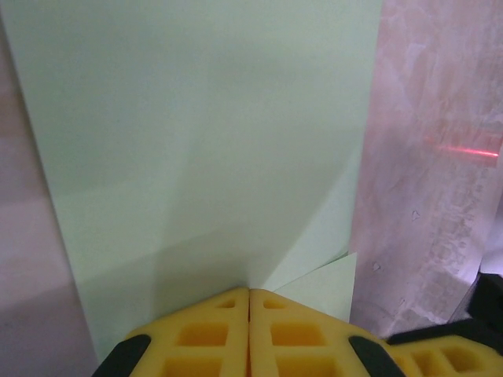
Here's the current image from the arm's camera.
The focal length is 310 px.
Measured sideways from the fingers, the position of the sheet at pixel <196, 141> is 1.2 centimeters to the left.
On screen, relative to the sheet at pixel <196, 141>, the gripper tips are lower.
